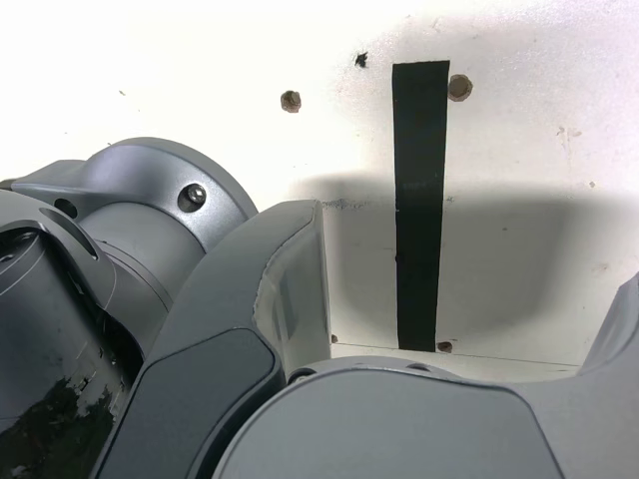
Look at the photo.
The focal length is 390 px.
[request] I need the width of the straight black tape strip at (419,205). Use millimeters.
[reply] That'd be about 20mm.
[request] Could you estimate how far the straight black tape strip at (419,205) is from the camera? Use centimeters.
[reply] The straight black tape strip at (419,205) sits about 17.0cm away.
